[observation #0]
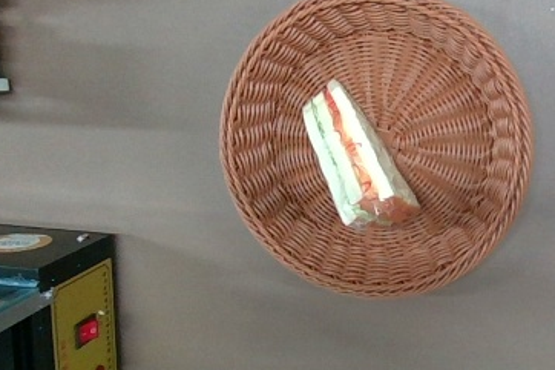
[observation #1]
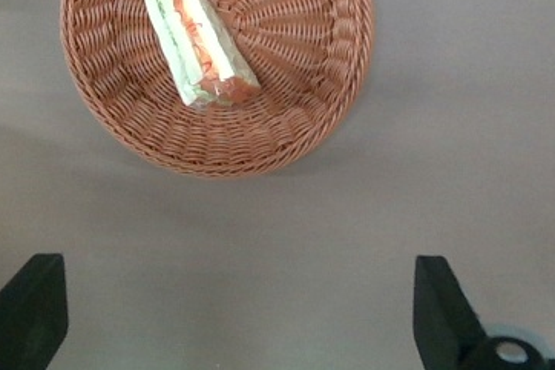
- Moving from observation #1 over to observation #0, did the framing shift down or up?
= up
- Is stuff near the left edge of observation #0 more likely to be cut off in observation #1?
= yes
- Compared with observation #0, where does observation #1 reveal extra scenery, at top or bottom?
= bottom
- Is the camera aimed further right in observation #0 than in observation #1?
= no
